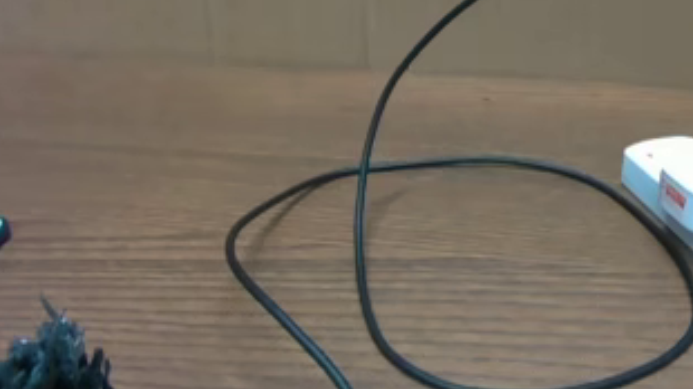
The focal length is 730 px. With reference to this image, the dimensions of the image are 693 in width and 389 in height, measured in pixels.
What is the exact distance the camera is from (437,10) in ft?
1.981

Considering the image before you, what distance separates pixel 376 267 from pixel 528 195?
115mm

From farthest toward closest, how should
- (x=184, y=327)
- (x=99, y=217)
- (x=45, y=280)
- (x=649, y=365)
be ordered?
(x=99, y=217), (x=45, y=280), (x=184, y=327), (x=649, y=365)

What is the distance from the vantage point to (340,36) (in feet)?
2.106

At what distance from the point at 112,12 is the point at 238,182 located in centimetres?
28.7

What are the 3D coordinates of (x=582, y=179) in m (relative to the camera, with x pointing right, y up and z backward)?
(0.156, 0.009, -0.464)

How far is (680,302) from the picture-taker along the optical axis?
361 millimetres

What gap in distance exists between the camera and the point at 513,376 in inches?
13.14

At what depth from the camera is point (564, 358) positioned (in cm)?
33.9

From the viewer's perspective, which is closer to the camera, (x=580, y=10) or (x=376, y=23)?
(x=580, y=10)

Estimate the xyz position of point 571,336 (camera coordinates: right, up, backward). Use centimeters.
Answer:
(11.0, -6.9, -35.1)

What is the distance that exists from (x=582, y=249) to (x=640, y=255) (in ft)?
0.108

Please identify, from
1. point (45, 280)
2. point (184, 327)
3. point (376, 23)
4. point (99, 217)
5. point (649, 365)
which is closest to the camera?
point (649, 365)

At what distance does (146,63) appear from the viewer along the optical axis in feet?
2.274

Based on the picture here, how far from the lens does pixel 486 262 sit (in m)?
0.404

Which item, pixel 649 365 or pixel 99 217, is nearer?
pixel 649 365

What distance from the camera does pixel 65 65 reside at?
69.9 cm

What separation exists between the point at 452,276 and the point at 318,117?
0.219 meters

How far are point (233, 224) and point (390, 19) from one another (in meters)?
0.255

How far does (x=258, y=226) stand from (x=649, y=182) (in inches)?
9.33

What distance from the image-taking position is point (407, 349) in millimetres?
355

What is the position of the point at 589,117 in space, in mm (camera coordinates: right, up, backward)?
(188, 59, -539)
